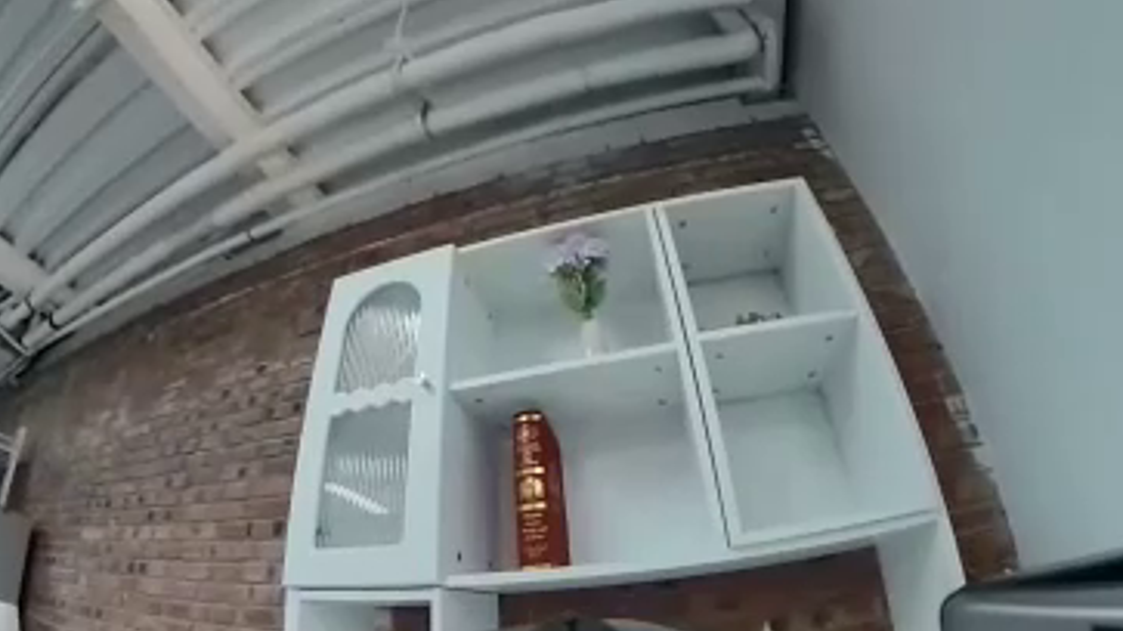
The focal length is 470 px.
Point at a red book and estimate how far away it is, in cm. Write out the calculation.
Pixel: (536, 490)
Endpoints: (536, 412), (542, 566)
Size in the image = √((542 − 536)² + (566 − 412)²) = 154 px
True size ≈ 25.5 cm
Distance = focal length × true size ÷ size in the image = 470 × 25.5 ÷ 154 = 77.8 cm
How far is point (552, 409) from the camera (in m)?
0.849
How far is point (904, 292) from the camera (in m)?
0.931
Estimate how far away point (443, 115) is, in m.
1.234
